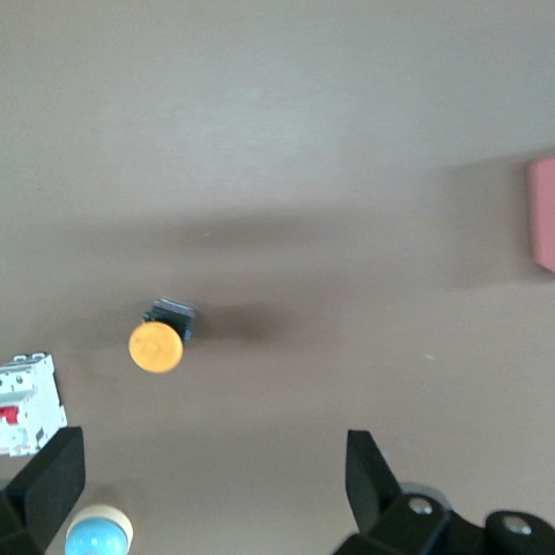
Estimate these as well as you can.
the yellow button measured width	4.0 centimetres
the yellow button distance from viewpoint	32.9 centimetres
